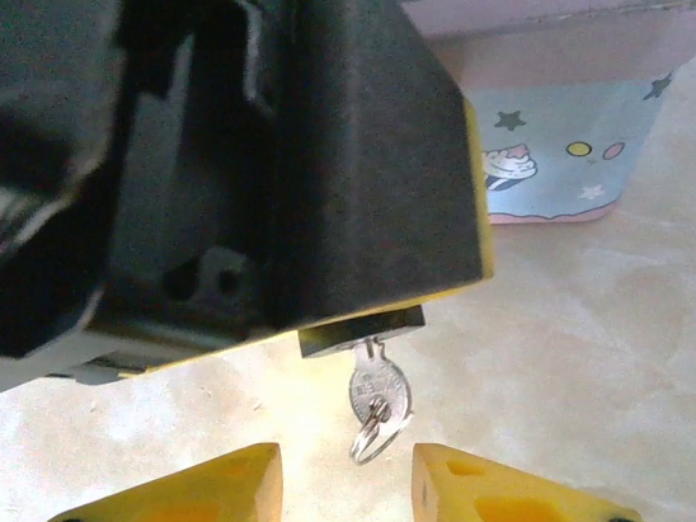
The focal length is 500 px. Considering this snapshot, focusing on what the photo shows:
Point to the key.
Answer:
(377, 385)

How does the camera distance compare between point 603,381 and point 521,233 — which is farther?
point 521,233

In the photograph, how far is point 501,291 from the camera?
5.76 inches

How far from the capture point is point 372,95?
2.51 inches

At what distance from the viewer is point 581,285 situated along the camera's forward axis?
14.2 cm

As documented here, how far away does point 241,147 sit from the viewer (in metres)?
0.059

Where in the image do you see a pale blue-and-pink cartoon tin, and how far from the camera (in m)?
(560,149), 0.121 m

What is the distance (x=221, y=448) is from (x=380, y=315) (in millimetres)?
77

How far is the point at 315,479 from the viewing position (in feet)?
0.443

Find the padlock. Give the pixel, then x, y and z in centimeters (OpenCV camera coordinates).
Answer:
(361, 330), at (0.3, 1.4, 10.2)

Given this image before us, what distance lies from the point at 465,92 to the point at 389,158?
0.172 ft

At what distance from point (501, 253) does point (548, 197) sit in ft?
0.072

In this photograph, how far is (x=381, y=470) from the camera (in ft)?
0.434

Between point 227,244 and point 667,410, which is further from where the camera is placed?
point 667,410

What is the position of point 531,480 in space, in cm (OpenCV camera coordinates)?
(2.7, 3.3, 7.3)

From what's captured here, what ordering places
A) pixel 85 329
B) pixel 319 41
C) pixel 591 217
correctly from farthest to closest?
pixel 591 217
pixel 319 41
pixel 85 329

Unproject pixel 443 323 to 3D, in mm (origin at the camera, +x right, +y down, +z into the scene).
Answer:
(28, 18, 146)

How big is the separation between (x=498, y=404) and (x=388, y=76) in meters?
0.097

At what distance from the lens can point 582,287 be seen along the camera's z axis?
0.464 feet

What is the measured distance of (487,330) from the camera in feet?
0.467
